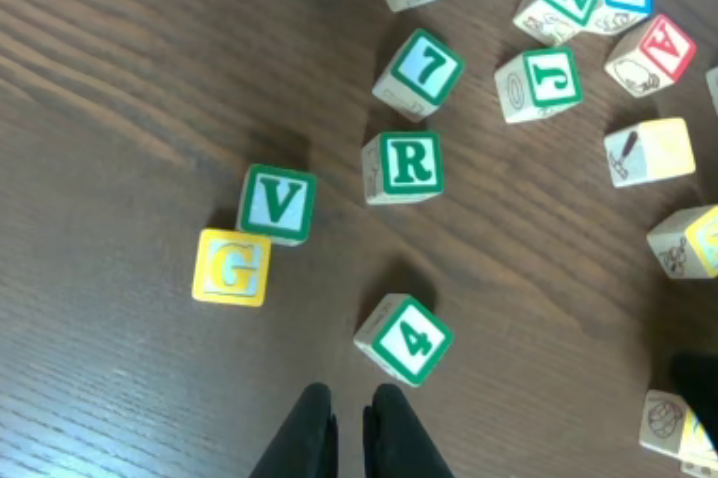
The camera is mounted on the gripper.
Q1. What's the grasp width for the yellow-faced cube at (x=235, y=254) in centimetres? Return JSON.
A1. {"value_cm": 2.9}

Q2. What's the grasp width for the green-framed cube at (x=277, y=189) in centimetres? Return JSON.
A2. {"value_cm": 3.2}

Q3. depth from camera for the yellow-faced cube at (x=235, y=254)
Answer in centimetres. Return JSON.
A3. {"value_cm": 26.1}

